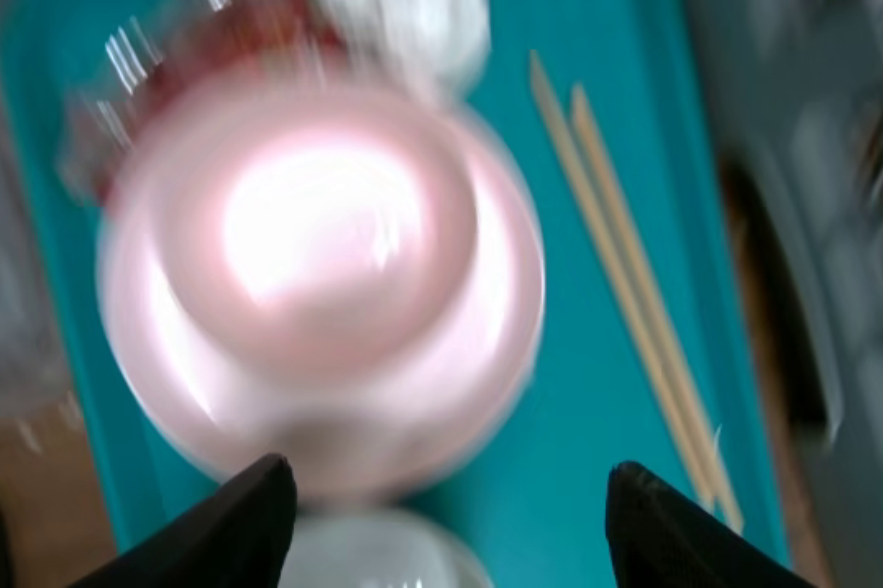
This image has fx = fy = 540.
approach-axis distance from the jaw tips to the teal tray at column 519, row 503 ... 5 inches
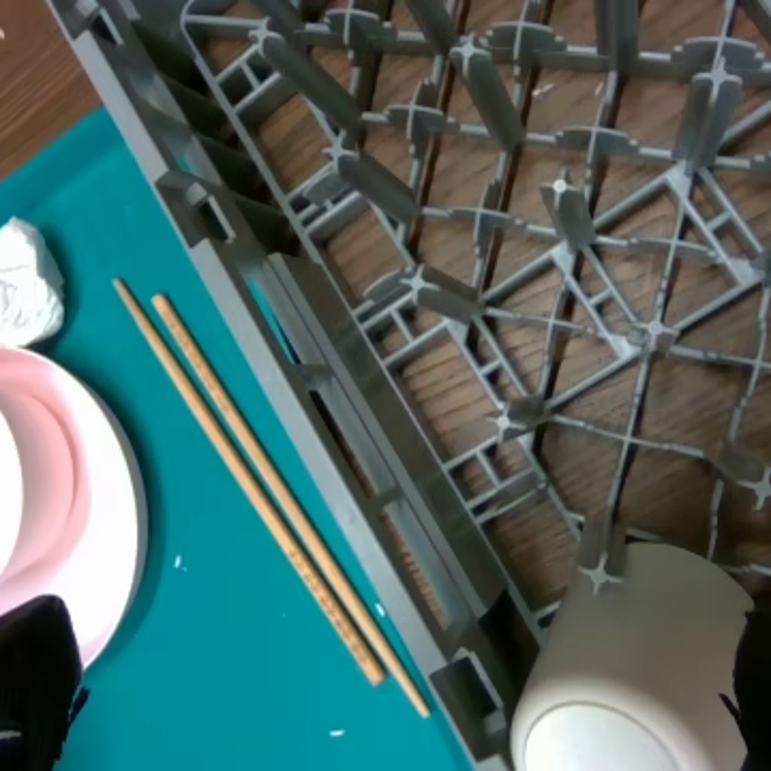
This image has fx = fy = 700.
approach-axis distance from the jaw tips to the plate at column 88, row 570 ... 9 inches
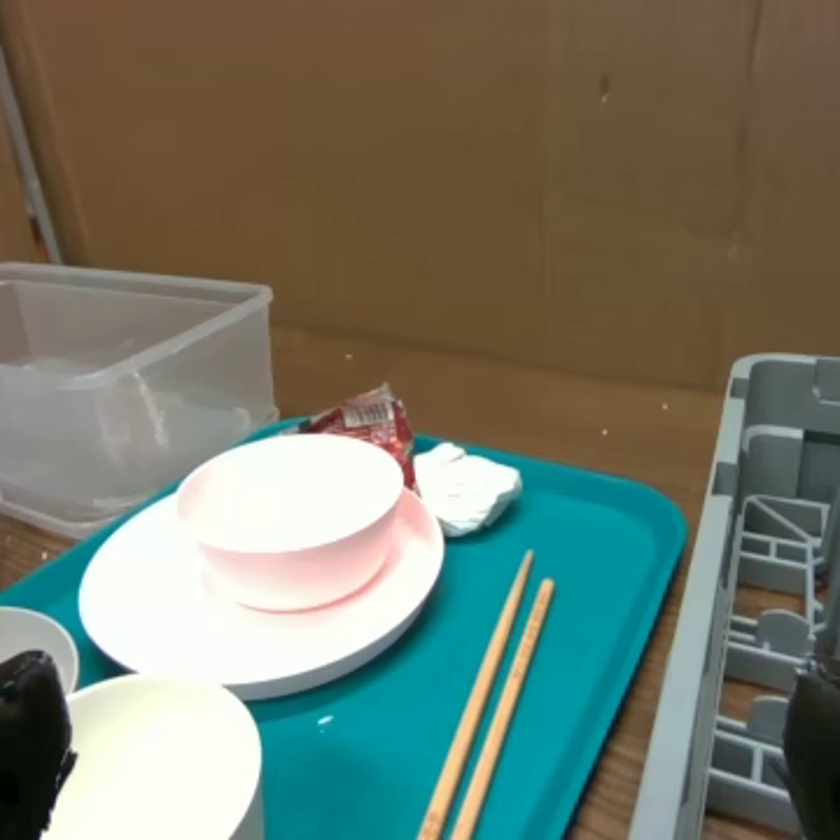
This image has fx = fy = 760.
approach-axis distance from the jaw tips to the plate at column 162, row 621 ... 9 inches
